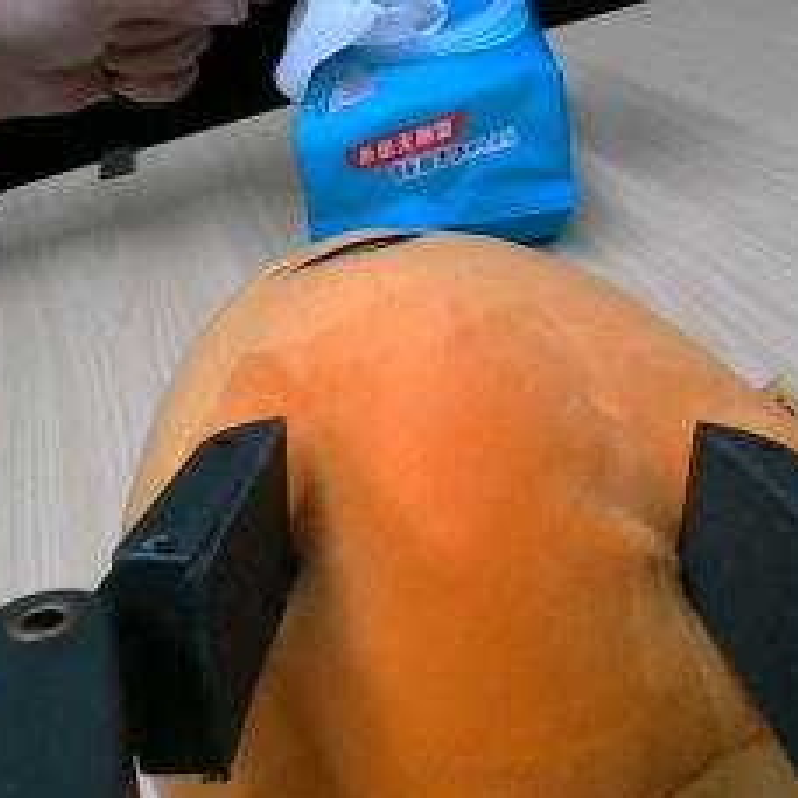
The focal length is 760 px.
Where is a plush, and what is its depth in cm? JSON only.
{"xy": [502, 698], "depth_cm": 8.3}
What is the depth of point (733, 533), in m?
0.085
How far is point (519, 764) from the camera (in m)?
0.081
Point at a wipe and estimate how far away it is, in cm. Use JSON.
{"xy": [432, 117], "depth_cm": 29.0}
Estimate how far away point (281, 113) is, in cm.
50.0
